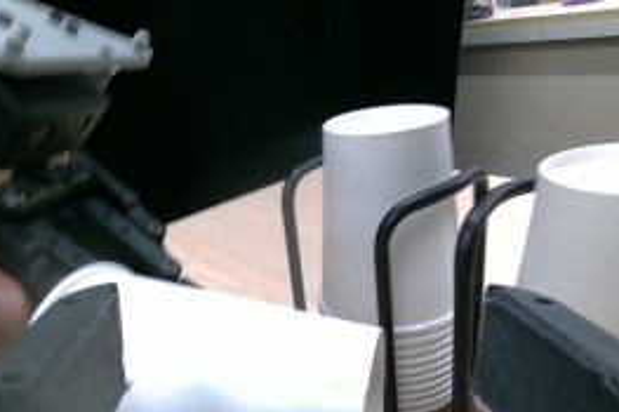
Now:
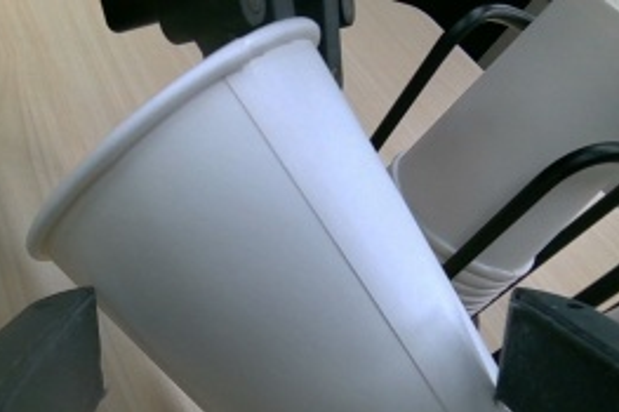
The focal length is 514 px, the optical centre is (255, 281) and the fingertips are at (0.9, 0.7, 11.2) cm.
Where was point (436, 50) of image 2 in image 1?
[286, 208]
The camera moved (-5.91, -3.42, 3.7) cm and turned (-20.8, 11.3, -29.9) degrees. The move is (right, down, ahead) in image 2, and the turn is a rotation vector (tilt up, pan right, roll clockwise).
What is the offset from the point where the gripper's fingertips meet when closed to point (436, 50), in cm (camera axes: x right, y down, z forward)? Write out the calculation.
In image 1: (286, 208)
Lens distortion: small
Without the rotation = (286, 208) rotated by (20.8, -11.3, 29.9) degrees = (274, 9)
Shift in x = 274 − 436 = -162 px
Pixels from centre = 274 − 255 = 19 px
Depth = (focal length × move right − pixels from centre × move ahead) ÷ shift = (514 × (-5.91) − 19 × 3.7) ÷ (-162) = (-3037.74 − 70.3) ÷ (-162) = -3108.04 ÷ (-162) = 19.2 cm
Right of the camera = (x − centre x) × depth ÷ focal length = (436 − 255) × 19.2 ÷ 514 = 6.8 cm
Down from the camera = (y − centre y) × depth ÷ focal length = (50 − 281) × 19.2 ÷ 514 = -8.6 cm
Offset = (right, down, depth) − fingertips = (6.8, -8.6, 19.2) − (0.9, 0.7, 11.2) = (5.9, -9.3, 8.0) cm
Between the fingers? no
